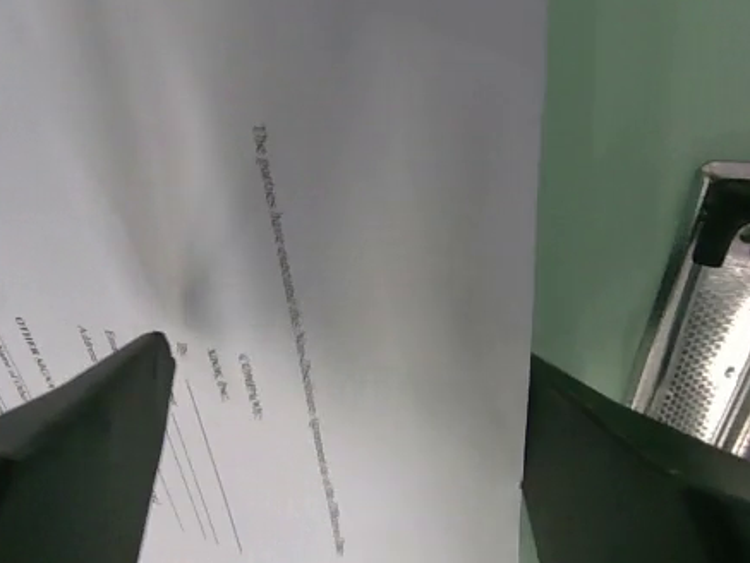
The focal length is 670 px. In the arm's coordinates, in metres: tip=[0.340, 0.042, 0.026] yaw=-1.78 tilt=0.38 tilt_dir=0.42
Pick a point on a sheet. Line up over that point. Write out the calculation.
Sheet: at (225, 115)
Spot straight below the gripper: (346, 320)
Offset right in the image ≈ -0.025 m
Offset up in the image ≈ 0.050 m
Image right, in the arm's axes = (cos(yaw), sin(yaw)) = (cos(-1.78), sin(-1.78)) = (-0.208, -0.978)
Image up, in the arm's axes = (-sin(yaw), cos(yaw)) = (0.978, -0.208)
Move = offset right · image right + offset up · image up = -0.025 · (-0.208, -0.978) + 0.050 · (0.978, -0.208) = (0.054, 0.014) m
New position = tip + move = (0.340, 0.042) + (0.054, 0.014) = (0.394, 0.056) m
Length of the move = √(0.054² + 0.014²) = 0.056 m
Lined up before moving (within 0.02 m)? 0.056 ≥ 0.02, so no
